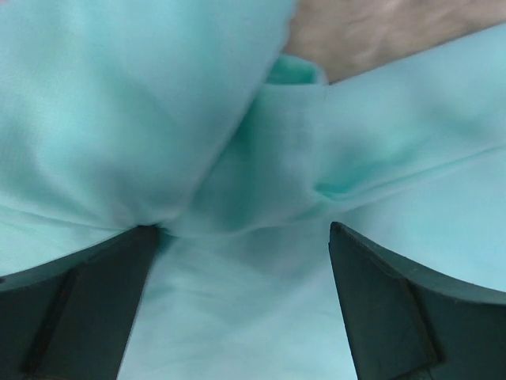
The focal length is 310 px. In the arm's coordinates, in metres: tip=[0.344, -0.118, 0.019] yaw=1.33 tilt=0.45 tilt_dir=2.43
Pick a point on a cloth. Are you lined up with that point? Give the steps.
Cloth: at (164, 114)
Spot straight below the gripper: (234, 213)
Gap right in the picture ≈ -0.029 m
Gap up in the picture ≈ 0.053 m
Picture right, in the arm's axes = (cos(yaw), sin(yaw)) = (cos(1.33), sin(1.33)) = (0.238, 0.971)
Picture up, in the arm's axes = (-sin(yaw), cos(yaw)) = (-0.971, 0.238)
Move = gap right × picture right + gap up × picture up = -0.029 × (0.238, 0.971) + 0.053 × (-0.971, 0.238) = (-0.058, -0.016) m
Goal = tip + move = (0.344, -0.118) + (-0.058, -0.016) = (0.286, -0.134) m
Length of the move = √((-0.058)² + (-0.016)²) = 0.060 m
Lined up (within 0.02 m)? 0.060 ≥ 0.02, so no
